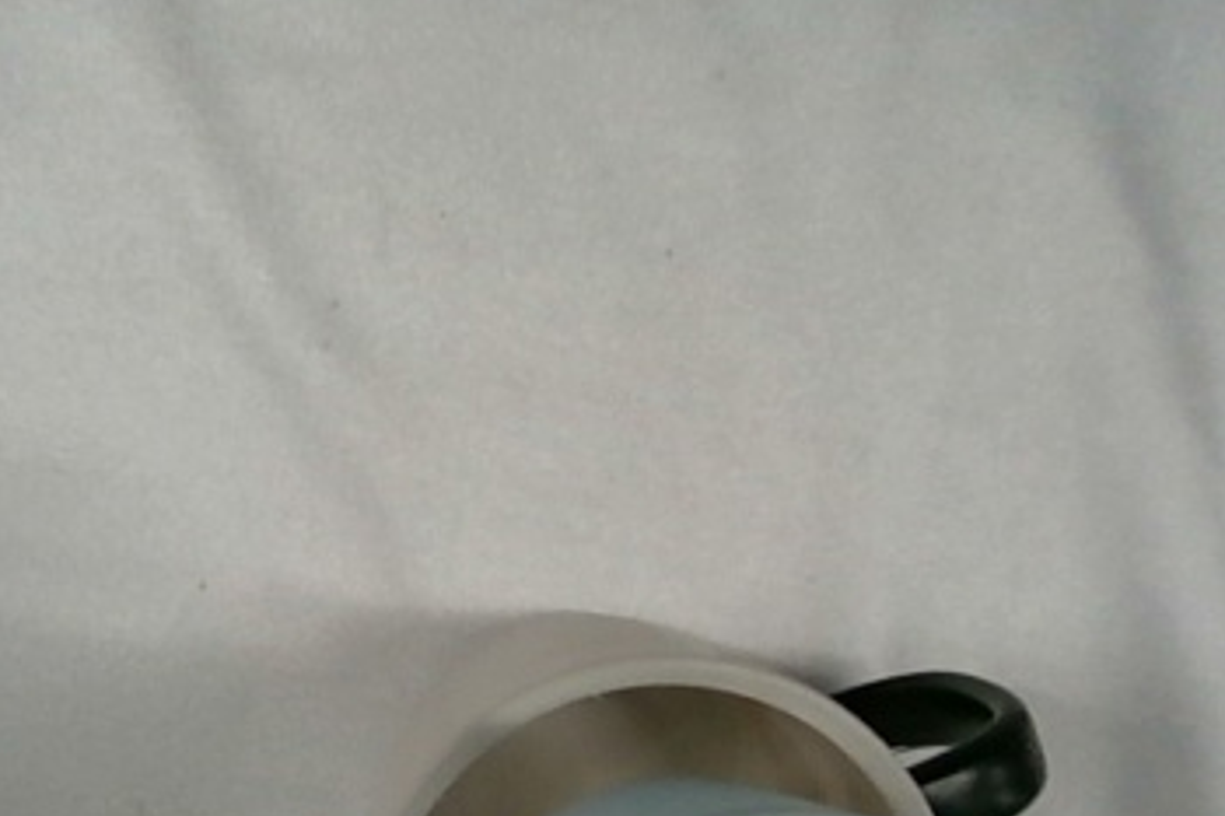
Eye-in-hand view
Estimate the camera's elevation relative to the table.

~28.3 cm

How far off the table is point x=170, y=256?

~0.0 cm

